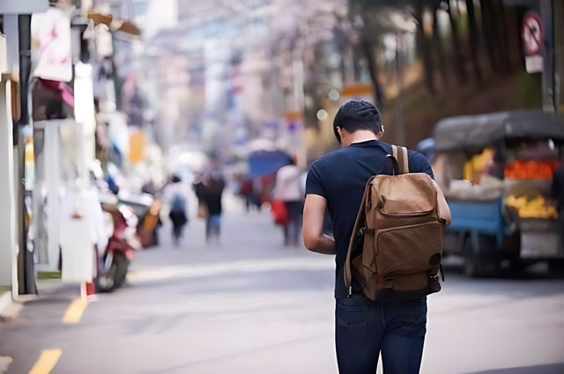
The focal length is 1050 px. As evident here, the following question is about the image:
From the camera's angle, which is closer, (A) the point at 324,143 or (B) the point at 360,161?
(B) the point at 360,161

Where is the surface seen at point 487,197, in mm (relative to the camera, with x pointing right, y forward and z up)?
(2920, 14906, -150)

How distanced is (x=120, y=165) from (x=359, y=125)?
3698cm

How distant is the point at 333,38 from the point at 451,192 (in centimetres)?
3008

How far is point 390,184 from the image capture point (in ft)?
13.8

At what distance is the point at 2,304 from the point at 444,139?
8902mm

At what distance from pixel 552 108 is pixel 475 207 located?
239cm

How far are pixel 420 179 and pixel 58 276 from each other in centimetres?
1125

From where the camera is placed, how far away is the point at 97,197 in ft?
44.2

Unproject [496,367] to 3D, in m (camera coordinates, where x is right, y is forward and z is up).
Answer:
(1.55, 7.58, -1.30)

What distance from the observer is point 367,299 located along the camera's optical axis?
4.32 m

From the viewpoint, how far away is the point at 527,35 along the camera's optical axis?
15883 millimetres

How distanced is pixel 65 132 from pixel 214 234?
14.8ft

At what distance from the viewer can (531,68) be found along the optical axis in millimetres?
15797

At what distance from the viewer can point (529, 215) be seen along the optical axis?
14.2 m

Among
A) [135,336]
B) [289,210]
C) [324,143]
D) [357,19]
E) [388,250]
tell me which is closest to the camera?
[388,250]

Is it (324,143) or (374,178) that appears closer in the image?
(374,178)

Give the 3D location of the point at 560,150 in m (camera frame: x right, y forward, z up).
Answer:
(4.26, 16.11, 0.57)

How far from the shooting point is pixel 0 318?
11.3 metres

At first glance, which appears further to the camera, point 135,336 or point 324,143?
point 324,143

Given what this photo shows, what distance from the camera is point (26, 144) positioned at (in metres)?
14.3

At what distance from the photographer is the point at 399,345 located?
4.30 meters

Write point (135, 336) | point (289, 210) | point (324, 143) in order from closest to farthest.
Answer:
point (135, 336) < point (289, 210) < point (324, 143)
